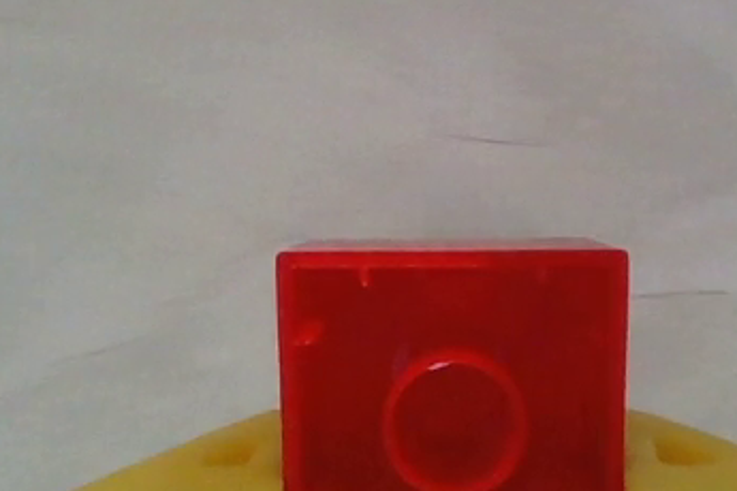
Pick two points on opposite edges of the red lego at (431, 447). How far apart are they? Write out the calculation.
Physical size ≈ 2.8 cm
Edges: (285, 447), (622, 447)
Size in pixels = 622 − 285 = 337 px
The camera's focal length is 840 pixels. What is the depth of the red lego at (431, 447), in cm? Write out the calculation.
Depth = focal length × physical size / size in pixels = 840 × 2.8 / 337 = 7.0 cm
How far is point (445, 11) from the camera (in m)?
0.159
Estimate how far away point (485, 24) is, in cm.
15.9
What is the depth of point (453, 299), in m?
0.069
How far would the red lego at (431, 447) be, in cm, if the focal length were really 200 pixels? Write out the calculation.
Depth = focal length × physical size / size in pixels = 200 × 2.8 / 337 = 1.7 cm
